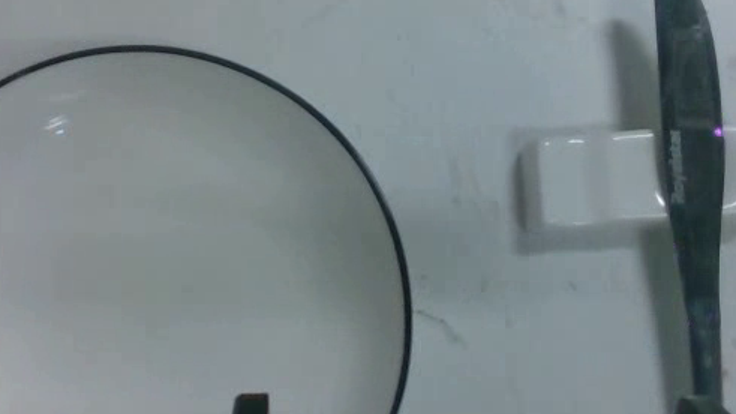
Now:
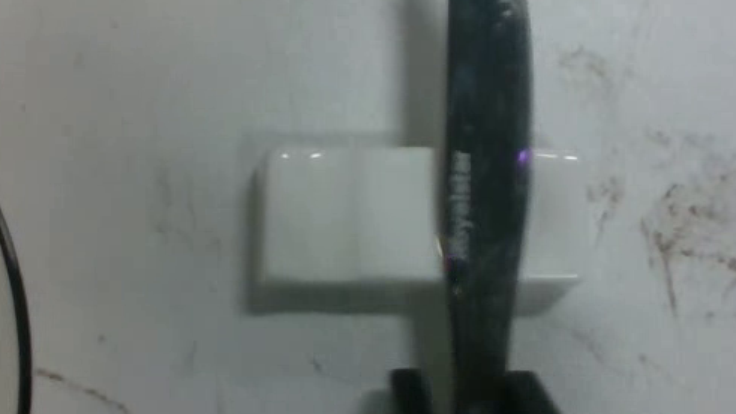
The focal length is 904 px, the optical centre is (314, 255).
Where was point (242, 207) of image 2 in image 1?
[511, 182]
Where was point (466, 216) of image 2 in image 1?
[681, 173]
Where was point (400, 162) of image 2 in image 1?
[629, 141]
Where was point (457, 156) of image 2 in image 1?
[671, 133]
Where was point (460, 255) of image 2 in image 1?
[679, 200]
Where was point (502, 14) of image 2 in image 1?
[695, 36]
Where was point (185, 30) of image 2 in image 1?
[462, 66]
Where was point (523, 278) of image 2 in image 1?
[722, 213]
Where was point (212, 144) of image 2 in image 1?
[487, 141]
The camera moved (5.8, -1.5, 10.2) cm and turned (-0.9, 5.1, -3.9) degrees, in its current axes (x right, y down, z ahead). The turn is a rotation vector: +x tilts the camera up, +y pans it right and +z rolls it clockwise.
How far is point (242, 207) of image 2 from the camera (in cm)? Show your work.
In image 1: (511, 182)
Lens distortion: small
With the camera's turn undone = (511, 182) rotated by (0.9, -5.1, 3.9) degrees = (433, 180)
Disparity in x = 433 − 242 = 191 px
Pixels from centre = 433 − 314 = 119 px
Depth = (focal length × move right − pixels from centre × move ahead) / disparity = (904 × 5.8 − 119 × 10.2) / 191 = (5243.2 − 1213.8) / 191 = 4029.4 / 191 = 21.1 cm
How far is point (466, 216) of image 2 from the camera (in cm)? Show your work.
In image 1: (681, 173)
Lens distortion: small
With the camera's turn undone = (681, 173) rotated by (0.9, -5.1, 3.9) degrees = (596, 183)
Disparity in x = 596 − 466 = 130 px
Pixels from centre = 596 − 314 = 282 px
Depth = (focal length × move right − pixels from centre × move ahead) / disparity = (904 × 5.8 − 282 × 10.2) / 130 = (5243.2 − 2876.4) / 130 = 2366.8 / 130 = 18.2 cm
